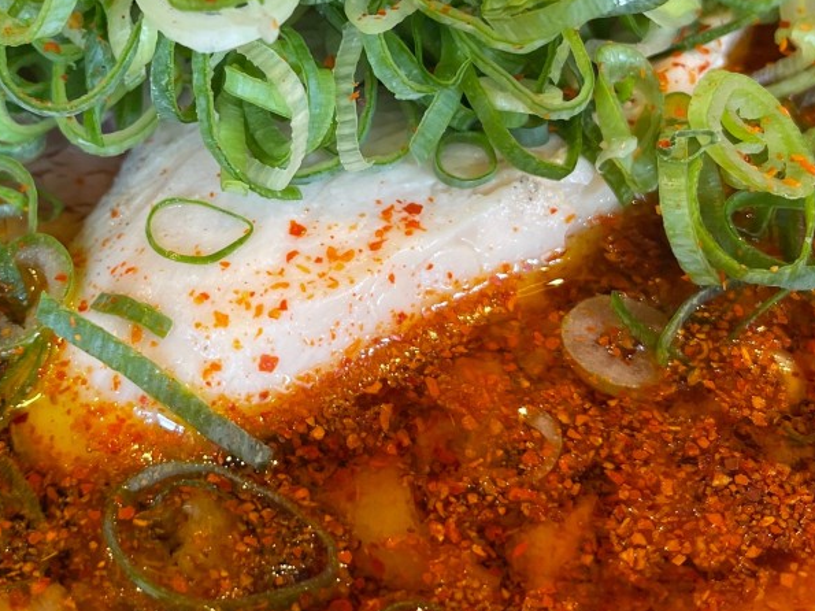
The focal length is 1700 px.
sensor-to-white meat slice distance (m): 0.164
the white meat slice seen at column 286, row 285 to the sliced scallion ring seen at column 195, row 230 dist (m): 0.011
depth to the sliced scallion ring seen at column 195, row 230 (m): 0.166
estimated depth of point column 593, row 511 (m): 0.155
